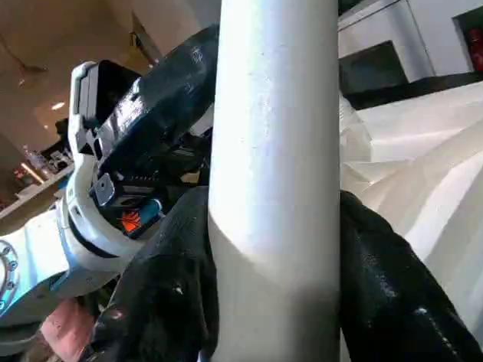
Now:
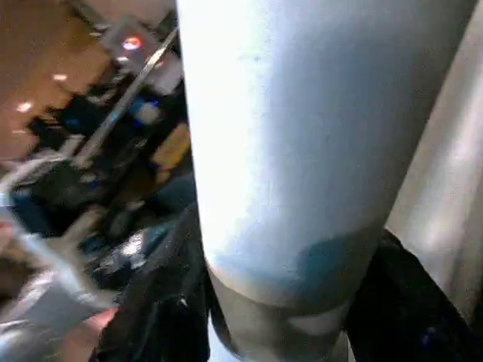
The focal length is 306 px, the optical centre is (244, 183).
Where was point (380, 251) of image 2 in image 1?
on the gripper
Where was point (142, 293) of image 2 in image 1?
on the gripper
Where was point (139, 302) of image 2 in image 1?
on the gripper
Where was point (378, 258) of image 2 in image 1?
on the gripper
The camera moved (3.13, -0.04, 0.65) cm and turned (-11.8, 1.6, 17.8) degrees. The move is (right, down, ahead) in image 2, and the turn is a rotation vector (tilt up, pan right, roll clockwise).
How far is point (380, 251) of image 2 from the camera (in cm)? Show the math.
In image 1: it moves with the camera, so can't triangulate
Depth ≈ 7.5 cm
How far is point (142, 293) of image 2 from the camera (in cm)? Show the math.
In image 1: it moves with the camera, so can't triangulate
Depth ≈ 6.3 cm
